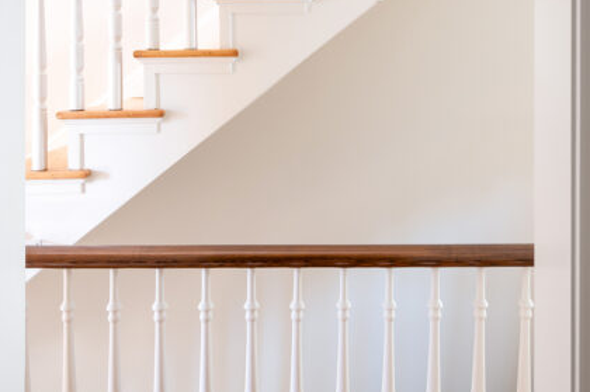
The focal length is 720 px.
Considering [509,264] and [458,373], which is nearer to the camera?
[509,264]

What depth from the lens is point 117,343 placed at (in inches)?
72.5

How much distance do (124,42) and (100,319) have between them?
4.10 ft

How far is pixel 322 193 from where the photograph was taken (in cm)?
321

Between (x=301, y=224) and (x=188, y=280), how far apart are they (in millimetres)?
553

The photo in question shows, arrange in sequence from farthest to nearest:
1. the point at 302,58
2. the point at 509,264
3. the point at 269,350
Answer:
the point at 269,350, the point at 302,58, the point at 509,264

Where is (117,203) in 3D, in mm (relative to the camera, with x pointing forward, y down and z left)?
(2440, 13, 585)

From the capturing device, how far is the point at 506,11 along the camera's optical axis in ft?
10.1

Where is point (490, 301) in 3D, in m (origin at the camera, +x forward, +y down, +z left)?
(3.25, 0.46, -0.88)

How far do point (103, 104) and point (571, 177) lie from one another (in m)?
2.42

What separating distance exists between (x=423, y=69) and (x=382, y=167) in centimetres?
48

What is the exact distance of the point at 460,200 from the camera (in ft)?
10.6

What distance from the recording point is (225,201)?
3225mm

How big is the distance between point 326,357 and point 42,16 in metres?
1.84

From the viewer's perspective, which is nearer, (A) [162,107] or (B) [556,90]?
(B) [556,90]

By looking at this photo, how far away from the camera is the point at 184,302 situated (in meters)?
3.27

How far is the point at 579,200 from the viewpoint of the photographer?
2.99 ft

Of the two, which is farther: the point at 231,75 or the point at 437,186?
the point at 437,186

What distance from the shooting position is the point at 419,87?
3.14m

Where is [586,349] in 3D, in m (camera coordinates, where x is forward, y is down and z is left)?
(0.94, 0.19, -0.38)

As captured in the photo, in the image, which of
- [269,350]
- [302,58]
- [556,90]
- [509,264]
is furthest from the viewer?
[269,350]

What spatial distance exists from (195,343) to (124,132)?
3.98 feet

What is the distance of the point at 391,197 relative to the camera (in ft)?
10.6
